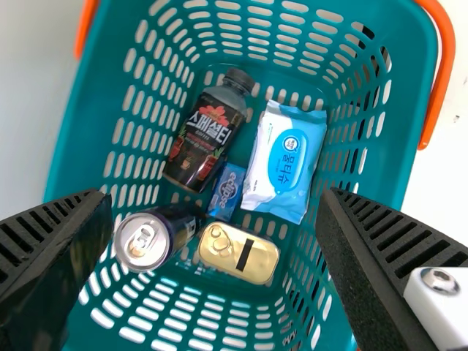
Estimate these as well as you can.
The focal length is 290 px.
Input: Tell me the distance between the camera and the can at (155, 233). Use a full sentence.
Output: The z-distance from the camera to the can at (155, 233) is 26.2 centimeters.
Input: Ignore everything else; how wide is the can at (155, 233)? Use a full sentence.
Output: The physical width of the can at (155, 233) comes out to 5.1 centimeters.
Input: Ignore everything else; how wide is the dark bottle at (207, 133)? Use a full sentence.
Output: The dark bottle at (207, 133) measures 6.0 centimeters across.
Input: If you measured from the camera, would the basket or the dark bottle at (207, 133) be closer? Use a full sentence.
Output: Measured from the camera, the closer of the basket and the dark bottle at (207, 133) is the basket.
